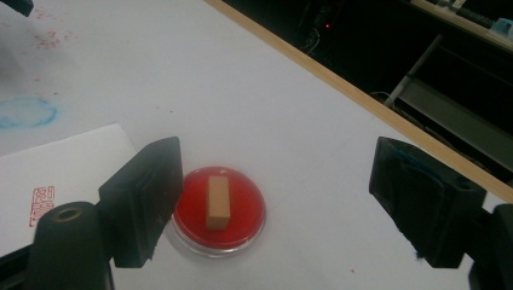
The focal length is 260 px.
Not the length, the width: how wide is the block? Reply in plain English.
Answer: From the image, the width of the block is estimated at 0.015 m.
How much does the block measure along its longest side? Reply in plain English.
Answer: The true length of the block, not its pixel size, is 0.040 m.
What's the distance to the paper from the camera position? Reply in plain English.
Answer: The paper has a depth from the camera of 0.218 m.
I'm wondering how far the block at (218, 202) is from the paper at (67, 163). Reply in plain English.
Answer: Straight-line distance, the paper to the block: 0.136 m.
